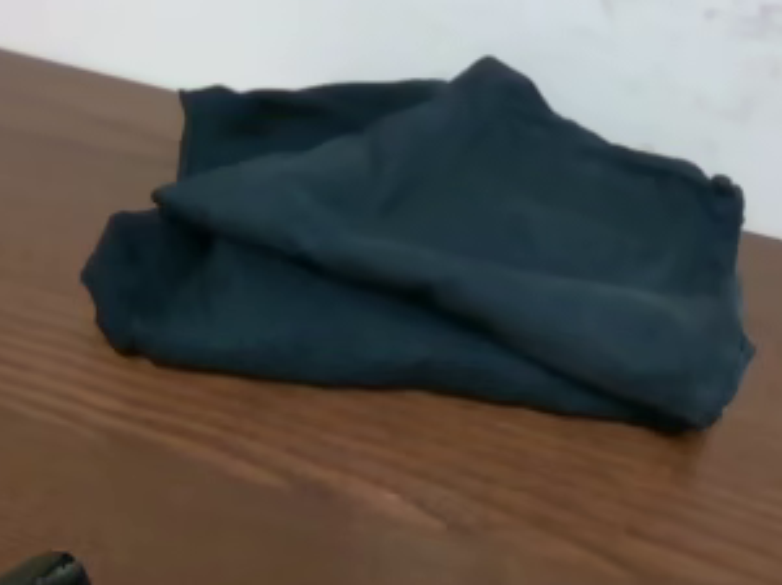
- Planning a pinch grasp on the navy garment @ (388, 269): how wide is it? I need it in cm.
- About 29.4 cm.
